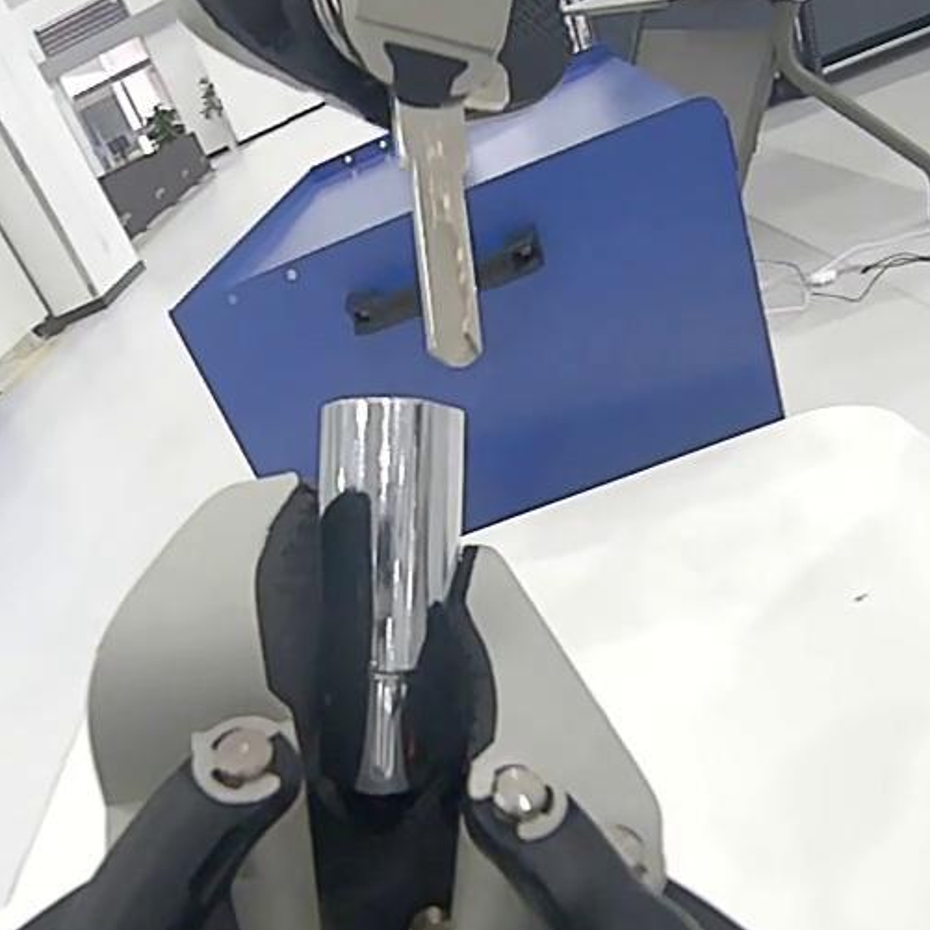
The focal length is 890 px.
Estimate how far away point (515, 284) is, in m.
0.617
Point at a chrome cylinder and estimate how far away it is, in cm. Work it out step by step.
Position in the image: (390, 452)
Edges: (392, 398), (392, 791)
Apparent size = 791 − 398 = 393 px
Physical size ≈ 5.1 cm
Distance from the camera = focal length × physical size ÷ apparent size = 890 × 5.1 ÷ 393 = 11.5 cm
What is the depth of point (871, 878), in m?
0.326
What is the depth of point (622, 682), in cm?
46.8
